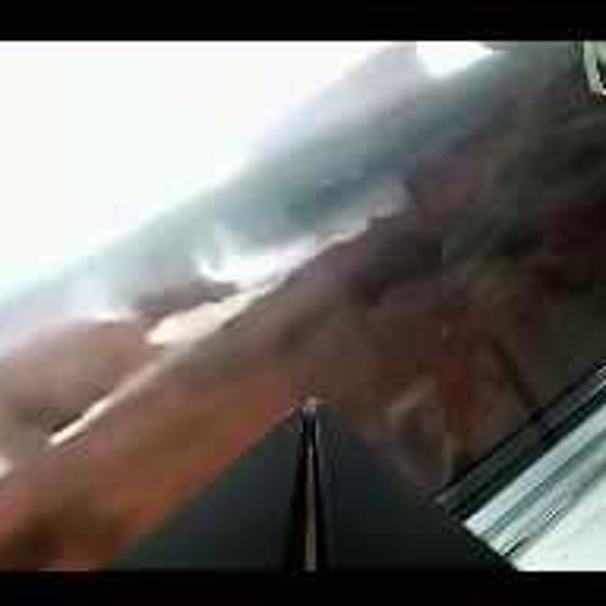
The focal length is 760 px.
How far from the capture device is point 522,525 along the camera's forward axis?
57.4 cm

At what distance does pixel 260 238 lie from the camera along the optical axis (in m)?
0.53

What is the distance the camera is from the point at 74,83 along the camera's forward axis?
1.600 feet

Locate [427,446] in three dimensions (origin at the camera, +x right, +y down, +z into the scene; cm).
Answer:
(9.0, 10.4, 54.9)

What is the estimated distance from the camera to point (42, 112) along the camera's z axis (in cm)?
47.9

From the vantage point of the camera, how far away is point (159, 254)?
505 mm

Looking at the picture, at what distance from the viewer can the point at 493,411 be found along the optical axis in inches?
22.75

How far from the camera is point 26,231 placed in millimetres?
474

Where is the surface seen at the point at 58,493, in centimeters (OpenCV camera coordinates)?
(-14.6, 11.4, 44.8)

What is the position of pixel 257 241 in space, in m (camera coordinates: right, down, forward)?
(-0.032, -0.043, 0.529)

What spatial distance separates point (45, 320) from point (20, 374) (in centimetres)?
3.7

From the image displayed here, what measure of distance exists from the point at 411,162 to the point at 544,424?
0.769 feet

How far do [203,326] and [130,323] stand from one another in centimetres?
4.7

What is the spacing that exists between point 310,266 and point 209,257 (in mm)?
74

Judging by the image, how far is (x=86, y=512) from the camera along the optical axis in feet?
1.47

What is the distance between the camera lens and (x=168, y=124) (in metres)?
0.51

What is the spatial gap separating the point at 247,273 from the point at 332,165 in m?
0.11

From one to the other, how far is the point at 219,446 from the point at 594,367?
334 millimetres
